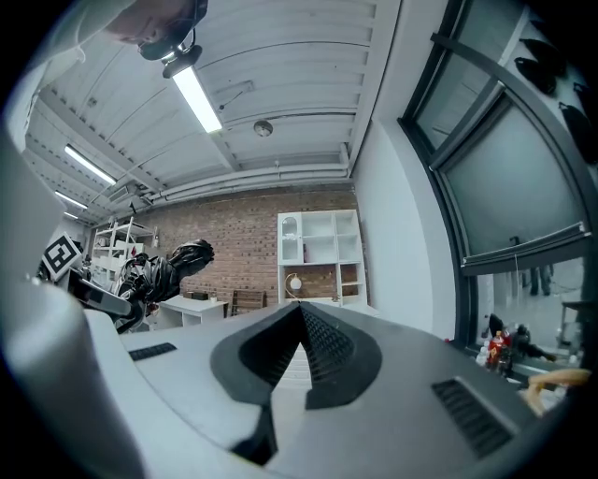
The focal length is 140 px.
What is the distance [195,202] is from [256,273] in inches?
75.97

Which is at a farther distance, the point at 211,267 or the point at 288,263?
the point at 211,267

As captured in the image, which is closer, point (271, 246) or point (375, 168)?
point (375, 168)

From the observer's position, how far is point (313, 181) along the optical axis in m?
2.258

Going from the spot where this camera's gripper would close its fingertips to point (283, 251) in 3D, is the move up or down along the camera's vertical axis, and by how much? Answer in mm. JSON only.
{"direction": "down", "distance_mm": 151}

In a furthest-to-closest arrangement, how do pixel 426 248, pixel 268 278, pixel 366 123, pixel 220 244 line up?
pixel 220 244, pixel 268 278, pixel 366 123, pixel 426 248

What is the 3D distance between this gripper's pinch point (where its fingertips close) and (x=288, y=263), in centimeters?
155.5

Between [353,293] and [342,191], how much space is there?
1.565 meters

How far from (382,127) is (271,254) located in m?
2.046

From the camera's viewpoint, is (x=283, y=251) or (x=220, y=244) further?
(x=220, y=244)

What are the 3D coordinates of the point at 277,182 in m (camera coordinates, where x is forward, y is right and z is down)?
(2.167, -0.400, -0.822)

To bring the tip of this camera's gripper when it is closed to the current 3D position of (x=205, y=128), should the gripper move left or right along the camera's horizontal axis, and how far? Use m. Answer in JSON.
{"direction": "left", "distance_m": 1.015}

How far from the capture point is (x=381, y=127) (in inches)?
43.42

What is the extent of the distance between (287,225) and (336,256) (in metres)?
0.717

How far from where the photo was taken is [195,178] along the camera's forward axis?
2.270 metres

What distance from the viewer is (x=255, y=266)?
77.70 inches

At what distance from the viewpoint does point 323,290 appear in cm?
182.4

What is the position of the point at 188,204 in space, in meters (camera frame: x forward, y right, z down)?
(2.390, -2.314, -0.607)

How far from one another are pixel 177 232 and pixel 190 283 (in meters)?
1.046

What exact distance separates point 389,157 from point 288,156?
1573 millimetres

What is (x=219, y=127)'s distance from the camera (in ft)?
3.747

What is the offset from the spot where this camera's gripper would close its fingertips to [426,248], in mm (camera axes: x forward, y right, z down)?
(657, 839, 42)

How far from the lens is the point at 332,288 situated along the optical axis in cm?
182.4

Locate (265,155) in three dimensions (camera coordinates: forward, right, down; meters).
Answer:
(2.080, -0.586, -1.270)

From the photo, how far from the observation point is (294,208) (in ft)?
7.162

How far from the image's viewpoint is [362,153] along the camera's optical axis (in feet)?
5.688

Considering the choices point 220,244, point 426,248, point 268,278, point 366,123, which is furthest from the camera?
point 220,244
